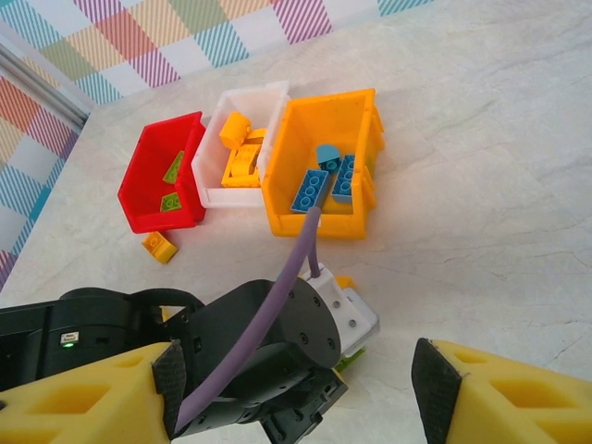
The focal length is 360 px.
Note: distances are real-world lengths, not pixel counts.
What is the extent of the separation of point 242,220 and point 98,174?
0.409m

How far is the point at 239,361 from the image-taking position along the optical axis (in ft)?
0.487

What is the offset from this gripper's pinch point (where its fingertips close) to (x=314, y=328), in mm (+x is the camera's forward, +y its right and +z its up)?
(104, 11, -22)

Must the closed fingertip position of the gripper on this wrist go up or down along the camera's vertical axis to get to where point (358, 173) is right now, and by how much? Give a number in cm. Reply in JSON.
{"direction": "up", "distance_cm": 8.8}

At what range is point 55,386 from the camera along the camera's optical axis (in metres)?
0.068

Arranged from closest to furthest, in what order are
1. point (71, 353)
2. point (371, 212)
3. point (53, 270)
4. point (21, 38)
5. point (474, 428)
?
point (474, 428), point (71, 353), point (371, 212), point (53, 270), point (21, 38)

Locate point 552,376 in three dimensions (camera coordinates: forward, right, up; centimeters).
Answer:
(6.9, 5.0, -2.9)

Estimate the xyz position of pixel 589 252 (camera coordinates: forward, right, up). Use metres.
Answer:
(0.337, 0.279, -0.027)

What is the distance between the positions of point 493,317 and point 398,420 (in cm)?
13.2

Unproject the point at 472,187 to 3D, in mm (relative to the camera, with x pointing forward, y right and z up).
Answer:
(413, 206, 41)

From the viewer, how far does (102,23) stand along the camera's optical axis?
2.318ft

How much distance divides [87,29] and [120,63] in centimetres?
8.4

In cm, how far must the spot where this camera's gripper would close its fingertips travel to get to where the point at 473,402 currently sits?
4.2

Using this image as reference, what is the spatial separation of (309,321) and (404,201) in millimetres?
285

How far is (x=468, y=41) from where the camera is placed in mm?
518

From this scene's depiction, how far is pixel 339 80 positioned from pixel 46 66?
26.88 inches

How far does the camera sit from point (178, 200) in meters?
0.572

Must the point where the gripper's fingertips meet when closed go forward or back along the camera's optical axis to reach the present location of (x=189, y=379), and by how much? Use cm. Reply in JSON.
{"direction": "forward", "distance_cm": 8.9}

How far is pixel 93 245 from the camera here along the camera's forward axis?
2.111 ft

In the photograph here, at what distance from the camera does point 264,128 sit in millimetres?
590

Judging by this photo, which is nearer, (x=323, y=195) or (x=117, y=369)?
(x=117, y=369)

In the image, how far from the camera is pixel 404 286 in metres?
0.391

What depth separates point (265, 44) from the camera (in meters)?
0.707

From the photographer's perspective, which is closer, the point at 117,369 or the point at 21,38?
the point at 117,369

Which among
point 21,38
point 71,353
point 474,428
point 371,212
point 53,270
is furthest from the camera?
point 21,38

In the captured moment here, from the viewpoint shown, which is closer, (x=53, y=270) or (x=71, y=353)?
(x=71, y=353)

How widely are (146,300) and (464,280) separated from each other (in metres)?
0.305
